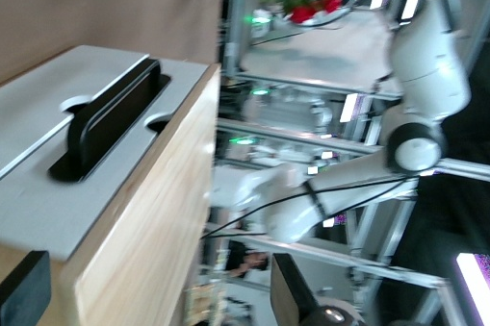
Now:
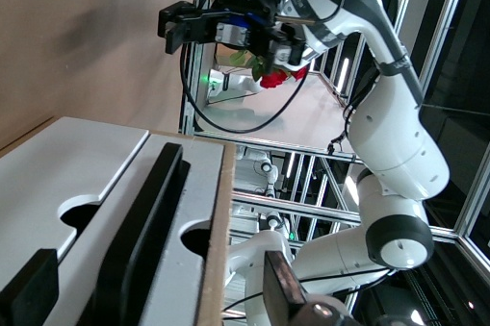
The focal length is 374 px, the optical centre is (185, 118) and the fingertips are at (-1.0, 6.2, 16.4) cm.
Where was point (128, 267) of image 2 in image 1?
[87, 124]
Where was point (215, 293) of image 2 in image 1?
[156, 152]
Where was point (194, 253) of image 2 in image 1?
[153, 133]
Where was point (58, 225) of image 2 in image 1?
[59, 113]
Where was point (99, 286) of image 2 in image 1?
[69, 136]
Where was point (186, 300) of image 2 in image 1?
[133, 156]
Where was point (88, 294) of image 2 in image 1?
[66, 149]
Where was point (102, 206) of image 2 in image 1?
[93, 102]
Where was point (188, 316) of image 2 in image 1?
[131, 164]
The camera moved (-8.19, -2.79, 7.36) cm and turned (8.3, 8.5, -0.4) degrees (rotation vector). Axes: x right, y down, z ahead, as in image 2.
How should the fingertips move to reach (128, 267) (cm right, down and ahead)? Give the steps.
In image 1: (87, 124)
Lens distortion: small
Corrected for the turn = (87, 124) rotated by (-8.3, -8.5, 0.4) degrees = (23, 180)
Shift in x = 23 − 128 = -105 px
Pixels from centre = 23 − 185 = -162 px
Depth = (focal length × move right − pixels from centre × move ahead) ÷ shift = (374 × (-8.19) − (-162) × 7.36) ÷ (-105) = (-3063.06 − (-1192.32)) ÷ (-105) = -1870.74 ÷ (-105) = 17.8 cm
Right of the camera = (x − centre x) × depth ÷ focal length = (128 − 185) × 17.8 ÷ 374 = -2.7 cm
Down from the camera = (y − centre y) × depth ÷ focal length = (267 − 118) × 17.8 ÷ 374 = 7.1 cm
Offset = (right, down, depth) − fingertips = (-2.7, 7.1, 17.8) − (-1.0, 6.2, 16.4) = (-1.7, 0.9, 1.4) cm
If I closed now, would that point be between the fingertips? maybe
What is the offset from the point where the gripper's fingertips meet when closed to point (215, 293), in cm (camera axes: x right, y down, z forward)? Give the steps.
In image 1: (156, 152)
Lens distortion: small
Corrected for the turn = (156, 152) rotated by (-8.3, -8.5, 0.4) degrees = (97, 209)
Shift in x = 97 − 215 = -118 px
Pixels from centre = 97 − 185 = -88 px
Depth = (focal length × move right − pixels from centre × move ahead) ÷ shift = (374 × (-8.19) − (-88) × 7.36) ÷ (-118) = (-3063.06 − (-647.68)) ÷ (-118) = -2415.38 ÷ (-118) = 20.5 cm
Right of the camera = (x − centre x) × depth ÷ focal length = (215 − 185) × 20.5 ÷ 374 = 1.6 cm
Down from the camera = (y − centre y) × depth ÷ focal length = (293 − 118) × 20.5 ÷ 374 = 9.6 cm
Offset = (right, down, depth) − fingertips = (1.6, 9.6, 20.5) − (-1.0, 6.2, 16.4) = (2.6, 3.4, 4.1) cm
If I closed now, would that point be between the fingertips? no
